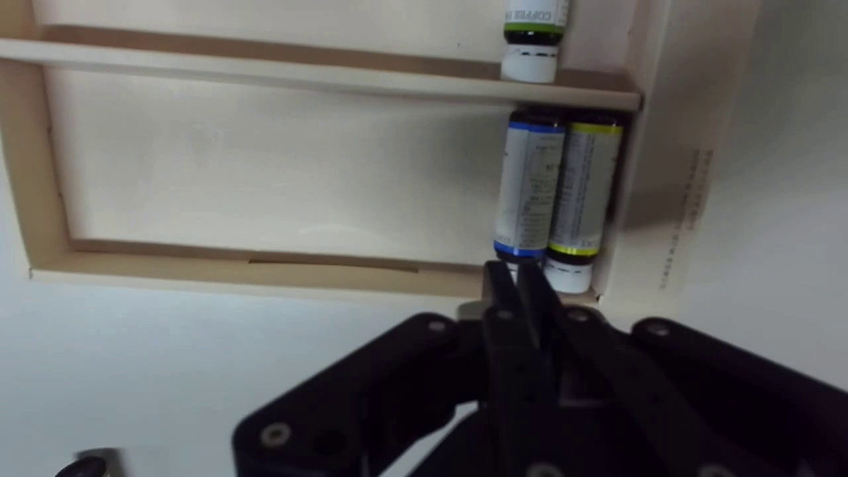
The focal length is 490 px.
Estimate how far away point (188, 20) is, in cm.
19.2
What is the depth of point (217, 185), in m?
0.21
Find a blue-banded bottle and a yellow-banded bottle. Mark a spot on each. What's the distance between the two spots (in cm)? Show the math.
Blue-banded bottle: at (530, 185), depth ~ 19.7 cm
Yellow-banded bottle: at (585, 189), depth ~ 20.1 cm
Offset in the image plane ~ 2.3 cm
Depth offset = 20.1 - 19.7 = 0.4 cm
Total distance = sqrt(offset in the image plane**2 + depth offset**2) = sqrt(2.3**2 + 0.4**2) = 2.3 cm
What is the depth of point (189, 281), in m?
0.21
